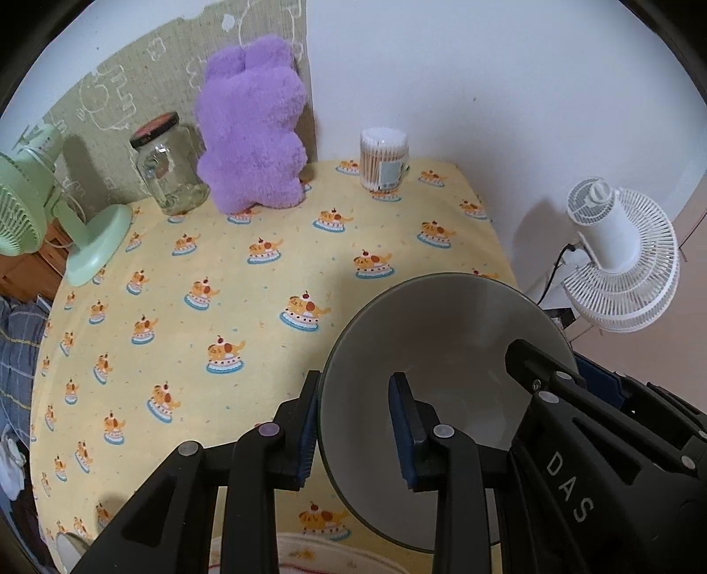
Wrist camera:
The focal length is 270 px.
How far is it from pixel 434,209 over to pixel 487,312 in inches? 8.6in
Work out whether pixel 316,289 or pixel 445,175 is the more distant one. pixel 445,175
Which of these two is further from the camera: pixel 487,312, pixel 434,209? pixel 434,209
